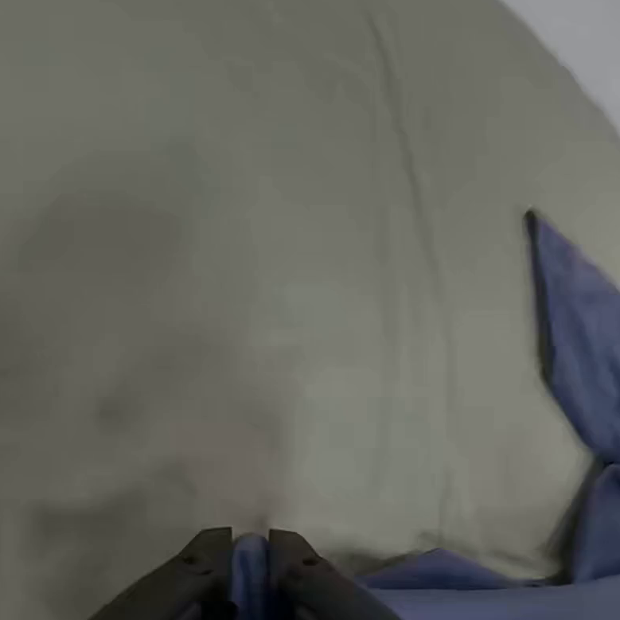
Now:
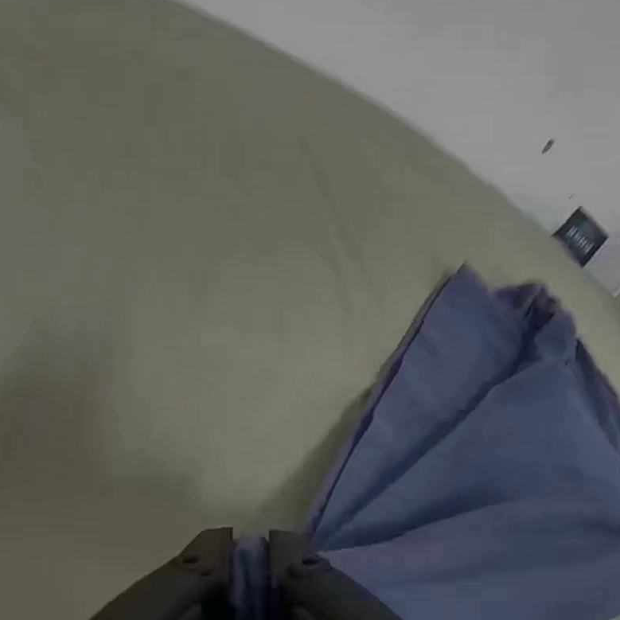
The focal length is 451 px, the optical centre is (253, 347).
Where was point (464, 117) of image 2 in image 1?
[572, 18]
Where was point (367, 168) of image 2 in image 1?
[452, 76]
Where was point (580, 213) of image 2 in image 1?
out of view
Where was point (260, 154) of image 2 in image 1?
[258, 52]
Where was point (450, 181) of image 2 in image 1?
[557, 100]
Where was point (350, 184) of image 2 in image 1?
[423, 106]
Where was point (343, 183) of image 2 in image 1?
[411, 104]
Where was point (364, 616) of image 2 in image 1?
on the gripper
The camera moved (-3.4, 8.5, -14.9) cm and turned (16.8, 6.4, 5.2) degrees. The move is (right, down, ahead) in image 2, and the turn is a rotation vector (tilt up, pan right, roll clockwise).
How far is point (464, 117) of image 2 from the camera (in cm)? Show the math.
Same point in image 1: (572, 18)
Lens distortion: too large to triangulate
Depth ≈ 93.0 cm
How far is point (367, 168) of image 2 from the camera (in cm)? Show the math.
Same point in image 1: (452, 76)
Lens distortion: too large to triangulate
Depth ≈ 46.9 cm
